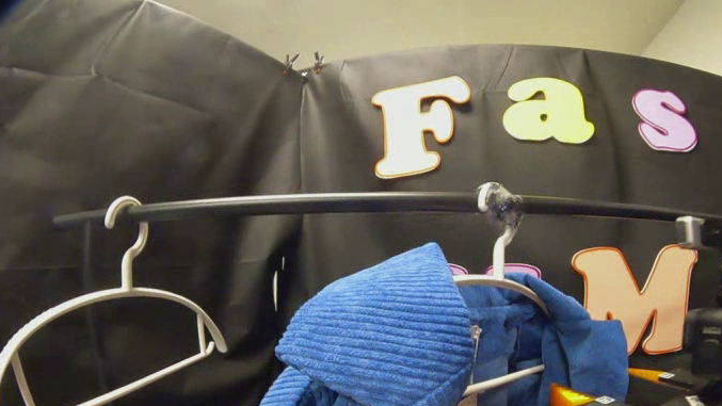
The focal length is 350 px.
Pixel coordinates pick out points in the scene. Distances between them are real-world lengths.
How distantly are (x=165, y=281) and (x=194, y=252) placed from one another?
0.105m

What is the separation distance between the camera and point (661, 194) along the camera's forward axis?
0.584 meters

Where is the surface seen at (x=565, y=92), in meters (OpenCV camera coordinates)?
(0.519, -0.368, 0.751)

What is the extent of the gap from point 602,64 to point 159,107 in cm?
112.8

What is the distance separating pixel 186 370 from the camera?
0.538 meters

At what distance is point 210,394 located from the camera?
1.856 feet

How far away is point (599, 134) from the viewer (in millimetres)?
689

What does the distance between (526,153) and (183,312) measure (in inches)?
33.92

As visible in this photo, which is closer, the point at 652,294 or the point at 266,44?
the point at 652,294

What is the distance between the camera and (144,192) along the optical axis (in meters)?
0.570

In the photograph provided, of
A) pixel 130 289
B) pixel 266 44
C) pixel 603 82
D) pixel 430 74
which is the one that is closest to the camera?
pixel 130 289

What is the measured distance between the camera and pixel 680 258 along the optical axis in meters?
0.507

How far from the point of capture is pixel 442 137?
85.1 centimetres

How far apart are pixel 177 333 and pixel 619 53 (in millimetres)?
1412

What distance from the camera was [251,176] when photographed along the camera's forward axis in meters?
0.869

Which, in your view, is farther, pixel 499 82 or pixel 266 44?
pixel 266 44

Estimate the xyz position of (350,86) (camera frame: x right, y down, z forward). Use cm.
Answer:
(-4.3, -43.1, 105.2)

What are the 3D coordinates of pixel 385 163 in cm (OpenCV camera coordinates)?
(6.3, -12.0, 90.0)

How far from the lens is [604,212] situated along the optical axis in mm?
278

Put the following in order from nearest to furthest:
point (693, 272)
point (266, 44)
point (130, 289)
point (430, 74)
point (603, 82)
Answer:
point (130, 289) < point (693, 272) < point (603, 82) < point (430, 74) < point (266, 44)

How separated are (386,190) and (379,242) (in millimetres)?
155

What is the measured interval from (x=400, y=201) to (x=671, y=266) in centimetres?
70.8
